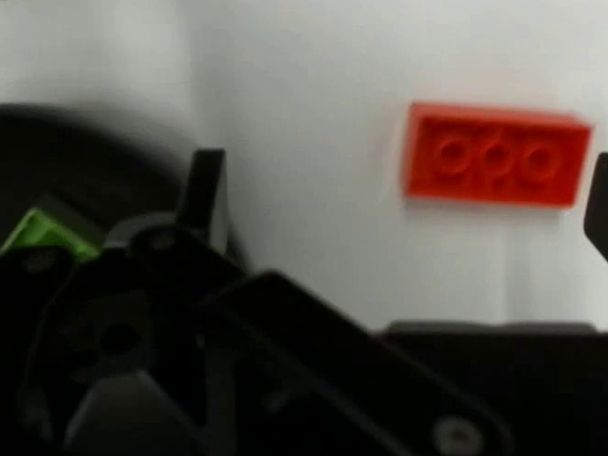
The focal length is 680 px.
**Question:** What's the grasp width for the red-orange brick? Answer in millimetres. Number only.
**Answer:** 37

**Question:** length the red-orange brick please
Answer in millimetres. Number only.
**Answer:** 68

**Question:** Find the depth of the red-orange brick. Answer in millimetres. Number only.
**Answer:** 259

